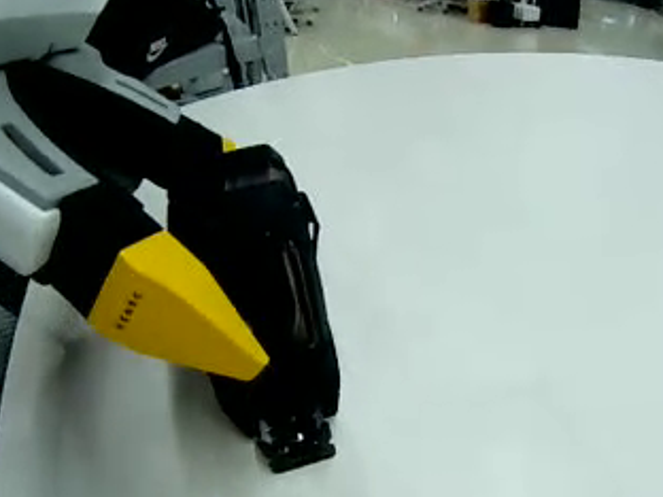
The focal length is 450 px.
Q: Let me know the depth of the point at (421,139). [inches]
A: 13.1
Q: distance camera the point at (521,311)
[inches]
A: 7.6
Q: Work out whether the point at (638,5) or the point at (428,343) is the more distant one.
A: point at (638,5)
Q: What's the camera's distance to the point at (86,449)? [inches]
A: 6.2
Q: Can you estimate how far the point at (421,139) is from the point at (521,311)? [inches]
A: 7.1
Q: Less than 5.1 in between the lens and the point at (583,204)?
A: No
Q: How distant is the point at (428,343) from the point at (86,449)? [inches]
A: 6.1
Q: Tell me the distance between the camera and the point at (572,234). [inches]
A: 9.2
